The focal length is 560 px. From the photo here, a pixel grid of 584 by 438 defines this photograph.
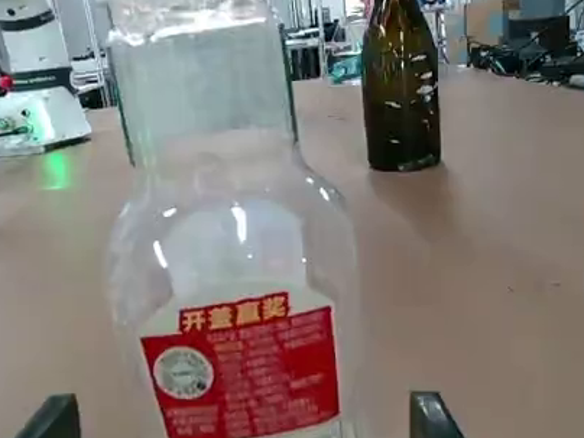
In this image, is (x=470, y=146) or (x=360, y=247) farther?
(x=470, y=146)

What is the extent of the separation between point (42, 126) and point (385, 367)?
0.950 metres

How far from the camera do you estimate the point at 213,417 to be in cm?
12.5

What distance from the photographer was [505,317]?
324 millimetres

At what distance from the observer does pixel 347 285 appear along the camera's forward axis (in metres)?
0.128

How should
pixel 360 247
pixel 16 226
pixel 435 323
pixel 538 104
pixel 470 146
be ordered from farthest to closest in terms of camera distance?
pixel 538 104
pixel 470 146
pixel 16 226
pixel 360 247
pixel 435 323

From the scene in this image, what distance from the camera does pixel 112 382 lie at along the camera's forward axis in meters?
0.306

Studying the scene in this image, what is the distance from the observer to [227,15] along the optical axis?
0.113 metres

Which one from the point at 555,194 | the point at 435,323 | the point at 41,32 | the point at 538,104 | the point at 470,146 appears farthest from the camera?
the point at 41,32

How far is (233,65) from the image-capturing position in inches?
4.49

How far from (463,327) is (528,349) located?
3.7cm

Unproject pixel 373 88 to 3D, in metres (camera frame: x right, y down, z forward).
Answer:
(0.091, -0.147, 0.625)

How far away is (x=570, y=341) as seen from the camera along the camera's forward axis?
0.966 feet

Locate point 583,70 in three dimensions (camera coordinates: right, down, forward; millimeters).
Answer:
(618, -317, 1182)

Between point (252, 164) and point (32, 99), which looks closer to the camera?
point (252, 164)

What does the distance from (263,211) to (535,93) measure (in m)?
1.035

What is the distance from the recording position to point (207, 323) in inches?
4.63

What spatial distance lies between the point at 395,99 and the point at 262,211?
52.3cm

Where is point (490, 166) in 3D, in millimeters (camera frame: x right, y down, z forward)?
(218, -58, 617)

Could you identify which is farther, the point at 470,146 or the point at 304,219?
the point at 470,146

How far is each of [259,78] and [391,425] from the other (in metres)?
0.186

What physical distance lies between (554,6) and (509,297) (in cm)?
139.4

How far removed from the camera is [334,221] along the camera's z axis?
0.437 feet
